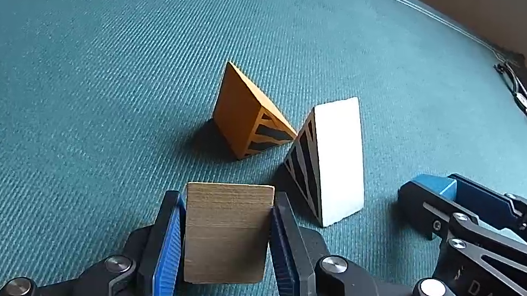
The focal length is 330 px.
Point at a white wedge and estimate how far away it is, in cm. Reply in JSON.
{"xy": [334, 160], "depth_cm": 14.7}
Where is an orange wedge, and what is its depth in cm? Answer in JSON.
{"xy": [243, 112], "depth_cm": 15.0}
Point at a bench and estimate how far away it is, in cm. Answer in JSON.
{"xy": [60, 98], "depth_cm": 16.6}
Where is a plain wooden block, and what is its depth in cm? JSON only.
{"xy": [227, 239], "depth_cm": 10.9}
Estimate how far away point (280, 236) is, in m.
0.093
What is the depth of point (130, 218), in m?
0.132
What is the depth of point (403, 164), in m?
0.190
